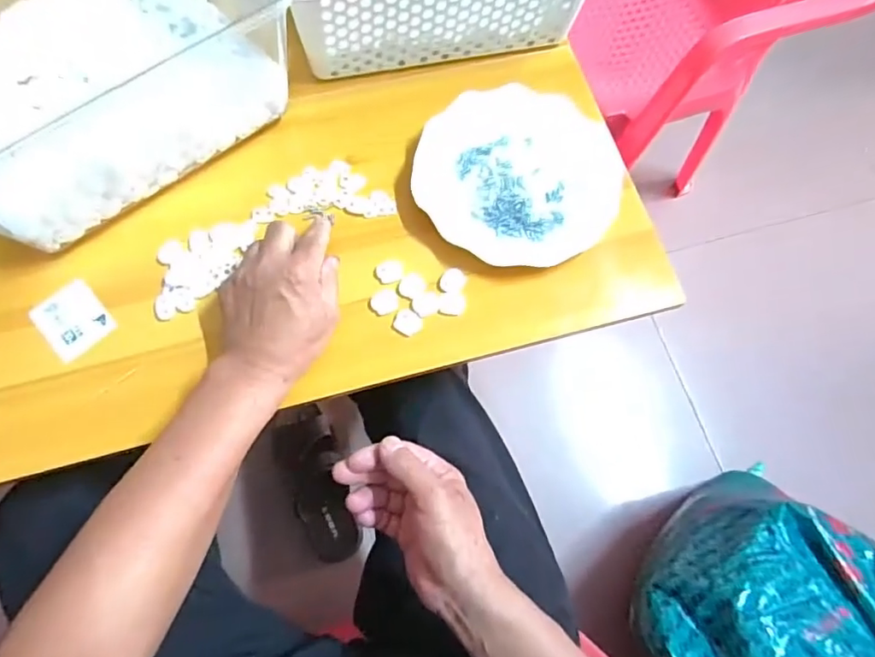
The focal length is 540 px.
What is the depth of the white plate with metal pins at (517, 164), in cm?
50.5
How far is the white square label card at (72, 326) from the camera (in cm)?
46.1
